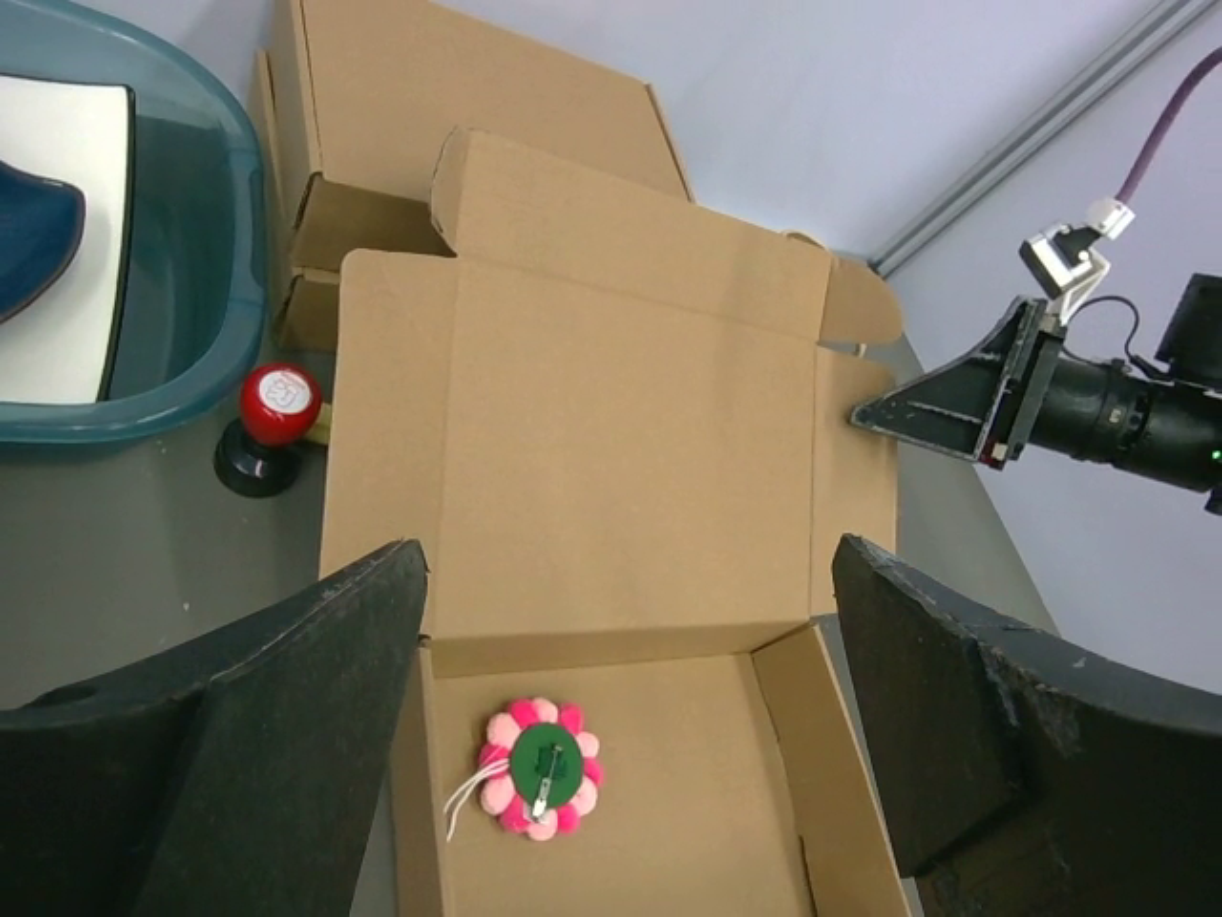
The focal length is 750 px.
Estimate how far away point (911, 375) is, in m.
0.839
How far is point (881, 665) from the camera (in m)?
0.121
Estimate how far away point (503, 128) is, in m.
0.452
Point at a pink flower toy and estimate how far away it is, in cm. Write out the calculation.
Location: (541, 772)
Opposite edges: (523, 700), (523, 833)
Size in pixels = 833 − 700 = 133 px
Physical size ≈ 6.5 cm
Distance from the camera = focal length × physical size ÷ size in pixels = 750 × 6.5 ÷ 133 = 36.7 cm
